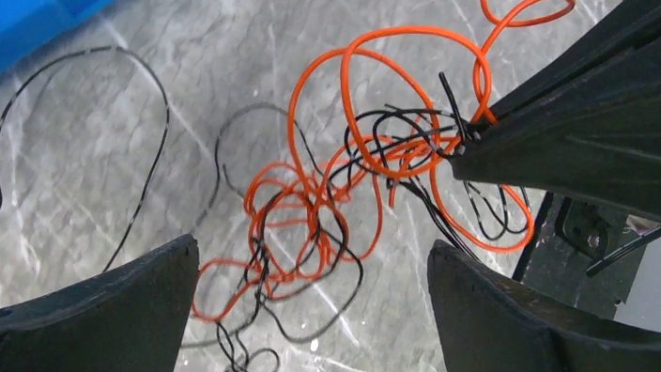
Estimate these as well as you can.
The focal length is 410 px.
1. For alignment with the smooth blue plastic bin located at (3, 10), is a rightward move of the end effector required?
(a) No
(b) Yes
a
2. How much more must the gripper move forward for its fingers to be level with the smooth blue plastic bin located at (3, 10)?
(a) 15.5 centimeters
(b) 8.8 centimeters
b
